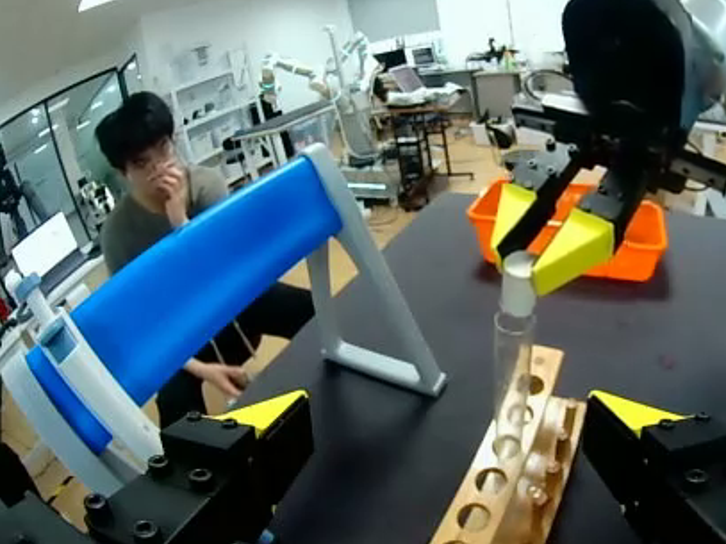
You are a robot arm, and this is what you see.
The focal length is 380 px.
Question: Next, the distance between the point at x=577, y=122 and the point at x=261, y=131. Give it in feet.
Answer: 10.3

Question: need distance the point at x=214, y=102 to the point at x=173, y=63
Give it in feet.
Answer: 2.6

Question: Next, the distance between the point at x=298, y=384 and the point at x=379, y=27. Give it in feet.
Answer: 20.5

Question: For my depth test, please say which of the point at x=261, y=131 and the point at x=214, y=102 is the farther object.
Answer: point at x=214, y=102

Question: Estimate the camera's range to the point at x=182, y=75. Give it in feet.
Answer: 12.4

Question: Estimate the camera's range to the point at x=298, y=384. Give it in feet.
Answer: 1.5

